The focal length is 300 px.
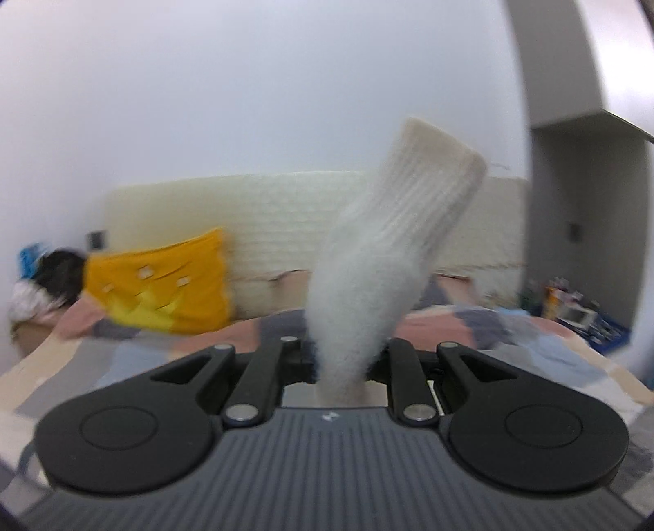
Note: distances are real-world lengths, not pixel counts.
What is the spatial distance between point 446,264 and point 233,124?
40.20 inches

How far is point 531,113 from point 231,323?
151.7 cm

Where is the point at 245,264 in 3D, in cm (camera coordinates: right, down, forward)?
(-32.7, 3.8, 109.9)

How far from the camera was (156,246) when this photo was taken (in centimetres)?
107.6

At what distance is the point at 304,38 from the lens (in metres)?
1.051

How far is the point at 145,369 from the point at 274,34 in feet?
4.377

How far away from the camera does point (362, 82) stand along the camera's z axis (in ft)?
3.590

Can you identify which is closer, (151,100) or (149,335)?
(149,335)

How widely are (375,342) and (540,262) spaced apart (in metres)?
1.440

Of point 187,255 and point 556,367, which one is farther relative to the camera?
point 187,255

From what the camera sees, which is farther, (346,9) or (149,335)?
(346,9)

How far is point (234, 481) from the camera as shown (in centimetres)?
3.9

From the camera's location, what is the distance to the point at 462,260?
111.9 centimetres

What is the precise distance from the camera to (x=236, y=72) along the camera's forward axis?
107.4cm

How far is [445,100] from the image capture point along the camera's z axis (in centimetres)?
110.9

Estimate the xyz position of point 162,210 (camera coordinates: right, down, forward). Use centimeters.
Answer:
(-68.2, -17.5, 106.8)

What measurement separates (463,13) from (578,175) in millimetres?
984

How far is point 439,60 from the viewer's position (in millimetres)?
1075

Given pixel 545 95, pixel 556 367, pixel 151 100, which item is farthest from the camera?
pixel 151 100

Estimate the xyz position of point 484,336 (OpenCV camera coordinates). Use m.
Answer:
(0.436, 0.235, 0.772)

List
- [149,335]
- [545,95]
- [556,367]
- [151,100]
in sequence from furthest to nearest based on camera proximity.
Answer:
[151,100] > [545,95] > [149,335] > [556,367]

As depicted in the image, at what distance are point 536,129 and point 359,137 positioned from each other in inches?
32.79

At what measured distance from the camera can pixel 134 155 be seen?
1122mm
